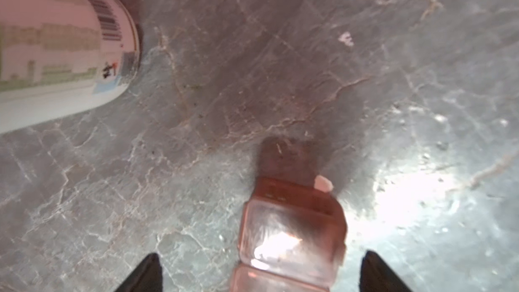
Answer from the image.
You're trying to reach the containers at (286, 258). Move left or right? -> right
